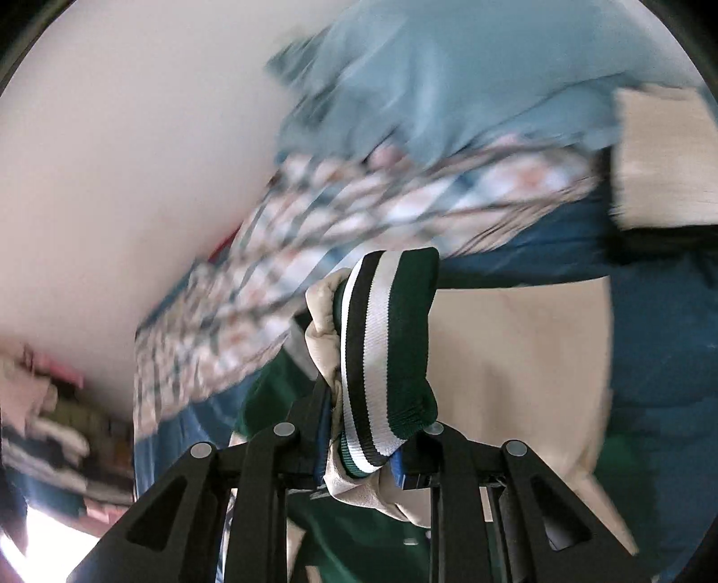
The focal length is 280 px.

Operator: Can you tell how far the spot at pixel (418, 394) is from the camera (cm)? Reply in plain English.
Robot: Close to 6.8 cm.
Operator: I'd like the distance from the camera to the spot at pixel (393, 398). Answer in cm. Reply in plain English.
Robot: Approximately 6.7 cm.
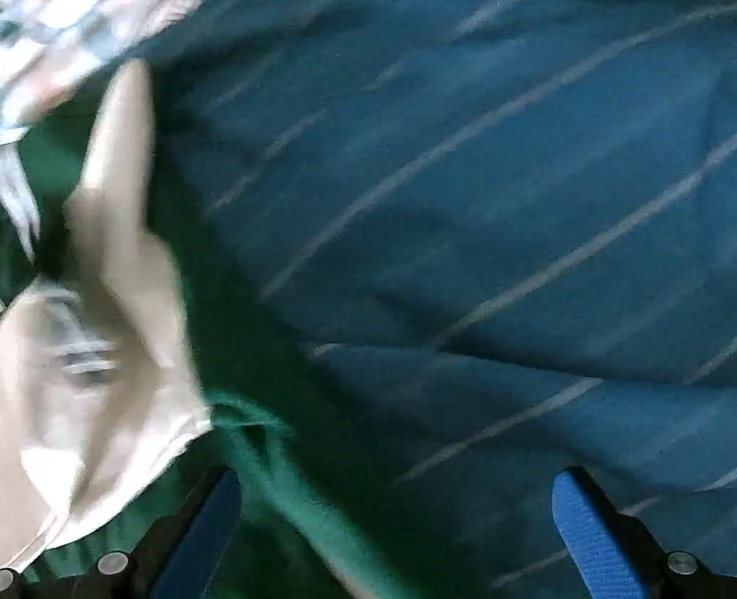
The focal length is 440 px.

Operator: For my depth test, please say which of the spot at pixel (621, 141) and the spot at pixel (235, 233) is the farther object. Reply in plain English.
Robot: the spot at pixel (235, 233)
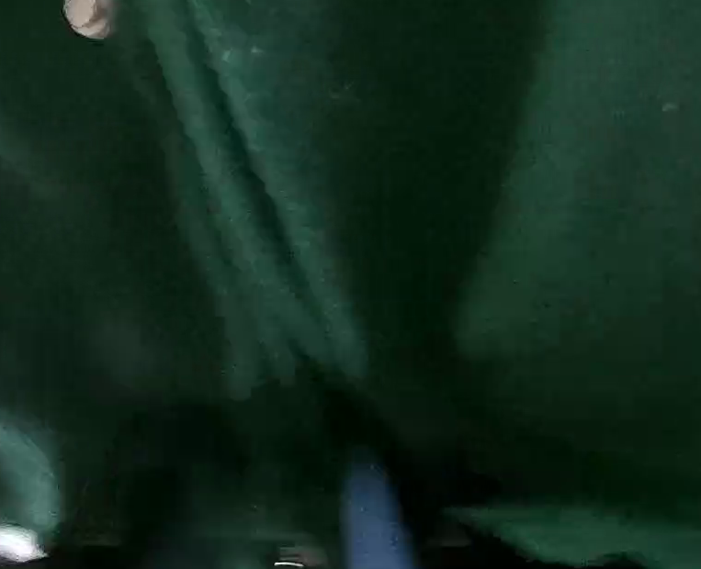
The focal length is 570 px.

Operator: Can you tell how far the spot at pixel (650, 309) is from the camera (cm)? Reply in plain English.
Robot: It's 9.4 cm away.
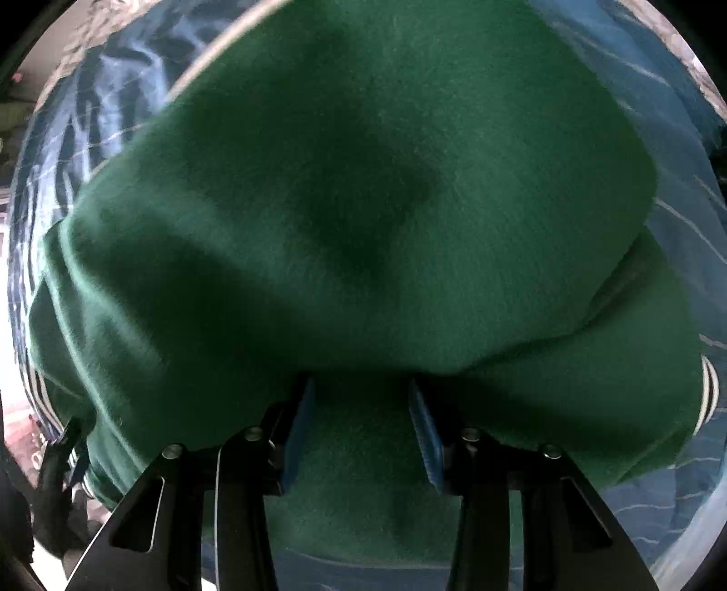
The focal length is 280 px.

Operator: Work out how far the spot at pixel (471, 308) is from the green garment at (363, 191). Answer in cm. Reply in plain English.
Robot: About 6.7 cm, straight-line.
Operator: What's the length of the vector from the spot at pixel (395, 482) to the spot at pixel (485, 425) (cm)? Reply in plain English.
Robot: Estimated: 5.0 cm.
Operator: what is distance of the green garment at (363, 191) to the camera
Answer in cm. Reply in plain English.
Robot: Somewhere near 11.3 cm.
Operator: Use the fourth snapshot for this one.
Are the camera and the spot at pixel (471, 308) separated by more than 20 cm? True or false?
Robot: False
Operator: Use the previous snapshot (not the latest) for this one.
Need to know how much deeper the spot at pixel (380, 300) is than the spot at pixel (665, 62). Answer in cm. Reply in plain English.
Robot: It's 3.2 cm farther away.
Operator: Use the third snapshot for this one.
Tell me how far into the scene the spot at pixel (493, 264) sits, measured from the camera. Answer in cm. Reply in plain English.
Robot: I'd estimate 10.1 cm.
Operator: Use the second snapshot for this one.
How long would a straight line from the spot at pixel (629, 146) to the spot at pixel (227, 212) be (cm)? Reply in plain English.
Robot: I get 22.3 cm.
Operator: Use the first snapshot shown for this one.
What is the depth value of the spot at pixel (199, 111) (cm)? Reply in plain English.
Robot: Maybe 76.0 cm.
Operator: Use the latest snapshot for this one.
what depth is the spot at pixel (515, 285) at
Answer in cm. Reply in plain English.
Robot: Depth: 10.4 cm.
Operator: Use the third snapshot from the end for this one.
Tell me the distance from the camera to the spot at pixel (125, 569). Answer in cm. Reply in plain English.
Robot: It's about 6.2 cm away.
